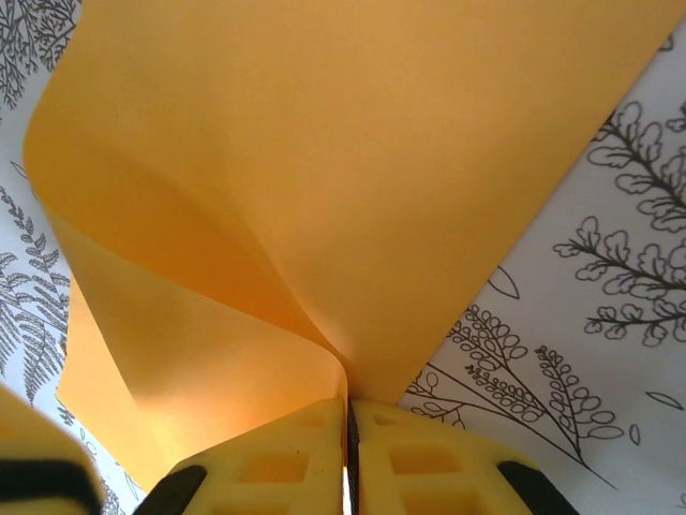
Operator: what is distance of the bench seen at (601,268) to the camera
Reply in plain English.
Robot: In this image, the depth of the bench seen at (601,268) is roughly 2.4 inches.
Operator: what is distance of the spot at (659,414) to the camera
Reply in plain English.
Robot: In this image, the depth of the spot at (659,414) is roughly 2.5 inches.
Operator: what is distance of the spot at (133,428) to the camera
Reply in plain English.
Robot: In this image, the depth of the spot at (133,428) is roughly 5.4 inches.
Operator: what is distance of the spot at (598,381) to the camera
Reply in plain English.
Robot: In this image, the depth of the spot at (598,381) is roughly 2.6 inches.
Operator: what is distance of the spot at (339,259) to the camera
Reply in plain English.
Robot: In this image, the depth of the spot at (339,259) is roughly 3.1 inches.
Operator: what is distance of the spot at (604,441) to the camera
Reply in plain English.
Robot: In this image, the depth of the spot at (604,441) is roughly 2.7 inches.
